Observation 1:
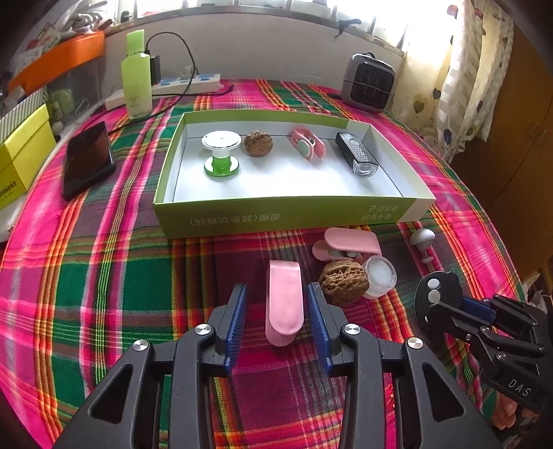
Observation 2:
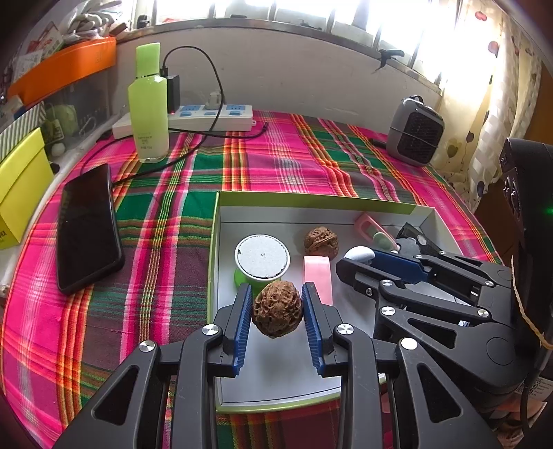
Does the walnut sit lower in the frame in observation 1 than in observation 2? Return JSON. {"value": "no"}
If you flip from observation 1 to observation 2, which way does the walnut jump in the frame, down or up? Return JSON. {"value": "down"}
